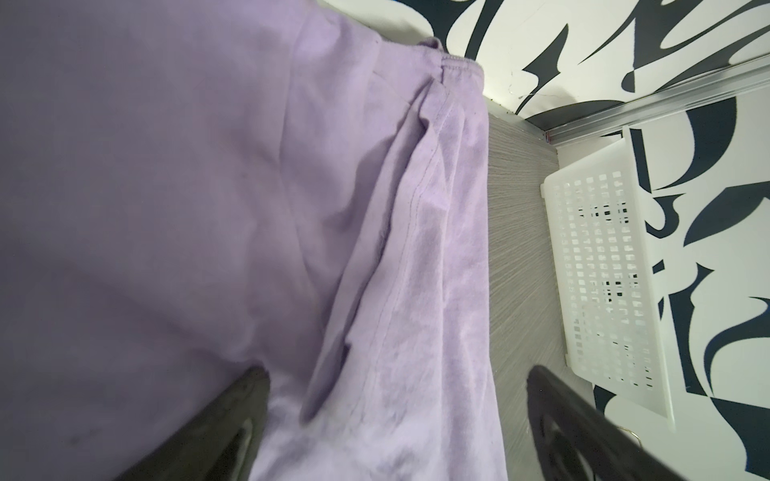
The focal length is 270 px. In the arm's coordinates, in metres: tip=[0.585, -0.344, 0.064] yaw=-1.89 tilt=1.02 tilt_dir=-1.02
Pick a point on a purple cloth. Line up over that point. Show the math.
Purple cloth: at (244, 164)
Spot straight below the gripper: (328, 367)
Gap right in the image ≈ -0.046 m
Gap up in the image ≈ 0.075 m
Image right, in the arm's axes = (cos(yaw), sin(yaw)) = (cos(-1.89), sin(-1.89)) = (-0.314, -0.949)
Image up, in the arm's axes = (-sin(yaw), cos(yaw)) = (0.949, -0.314)
Move = gap right * image right + gap up * image up = -0.046 * (-0.314, -0.949) + 0.075 * (0.949, -0.314) = (0.086, 0.020) m
New position = tip + move = (0.585, -0.344) + (0.086, 0.020) = (0.671, -0.324) m
Length of the move = sqrt(0.086^2 + 0.020^2) = 0.088 m
Lined up before the move (within 0.02 m)? 0.088 >= 0.02, so no
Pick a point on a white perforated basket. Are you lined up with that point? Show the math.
White perforated basket: at (592, 191)
Spot straight below the gripper: (328, 367)
Gap right in the image ≈ 0.335 m
Gap up in the image ≈ 0.155 m
Image right, in the arm's axes = (cos(yaw), sin(yaw)) = (cos(-1.89), sin(-1.89)) = (-0.314, -0.949)
Image up, in the arm's axes = (-sin(yaw), cos(yaw)) = (0.949, -0.314)
Move = gap right * image right + gap up * image up = 0.335 * (-0.314, -0.949) + 0.155 * (0.949, -0.314) = (0.042, -0.367) m
New position = tip + move = (0.585, -0.344) + (0.042, -0.367) = (0.627, -0.711) m
Length of the move = sqrt(0.042^2 + (-0.367)^2) = 0.369 m
Lined up (within 0.02 m)? 0.369 >= 0.02, so no
